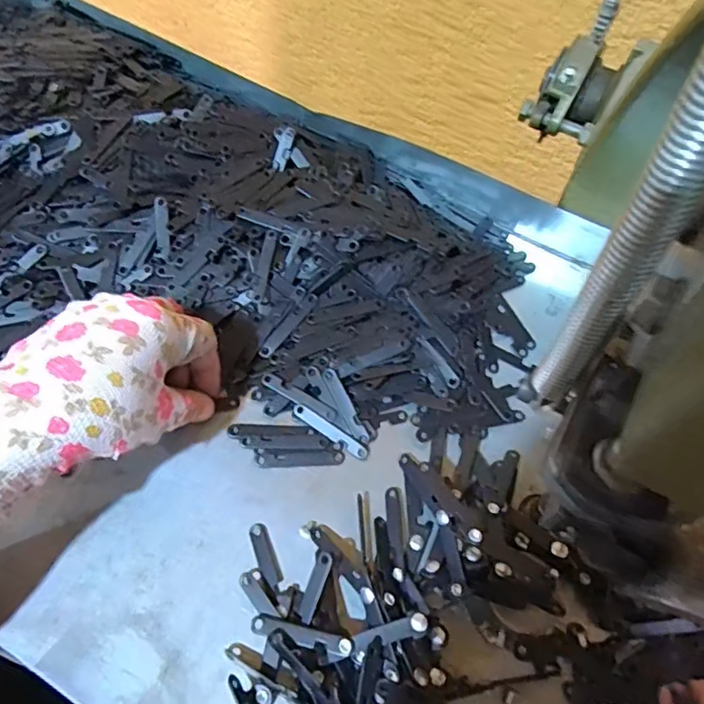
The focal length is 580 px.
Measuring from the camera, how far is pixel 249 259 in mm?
388

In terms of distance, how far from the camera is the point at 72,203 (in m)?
0.403

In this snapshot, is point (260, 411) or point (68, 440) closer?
point (68, 440)

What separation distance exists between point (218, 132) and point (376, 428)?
24.1cm

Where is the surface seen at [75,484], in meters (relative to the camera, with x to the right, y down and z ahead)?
(-0.155, 0.074, 0.326)

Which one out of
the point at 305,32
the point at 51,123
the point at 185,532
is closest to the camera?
the point at 185,532

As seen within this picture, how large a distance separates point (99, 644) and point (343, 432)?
0.167m

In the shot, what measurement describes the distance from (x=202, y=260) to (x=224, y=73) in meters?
0.205

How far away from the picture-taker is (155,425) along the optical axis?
28.8 cm

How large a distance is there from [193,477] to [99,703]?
115 mm

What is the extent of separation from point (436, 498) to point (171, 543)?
14.9 cm

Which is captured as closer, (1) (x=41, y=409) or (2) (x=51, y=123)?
(1) (x=41, y=409)

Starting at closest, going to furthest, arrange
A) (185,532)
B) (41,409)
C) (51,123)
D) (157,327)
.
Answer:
1. (41,409)
2. (157,327)
3. (185,532)
4. (51,123)

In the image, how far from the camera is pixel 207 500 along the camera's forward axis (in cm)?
32.8

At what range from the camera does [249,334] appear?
0.372 meters

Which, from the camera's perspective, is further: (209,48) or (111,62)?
(209,48)

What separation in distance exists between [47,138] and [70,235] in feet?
0.269

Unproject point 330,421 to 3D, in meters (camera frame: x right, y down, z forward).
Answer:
(-0.013, 0.042, 0.355)

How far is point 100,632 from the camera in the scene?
292 millimetres

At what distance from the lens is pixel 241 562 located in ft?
1.026

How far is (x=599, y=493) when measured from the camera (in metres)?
0.133

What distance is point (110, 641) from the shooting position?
291 mm

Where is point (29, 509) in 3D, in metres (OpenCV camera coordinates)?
(-0.177, 0.086, 0.319)
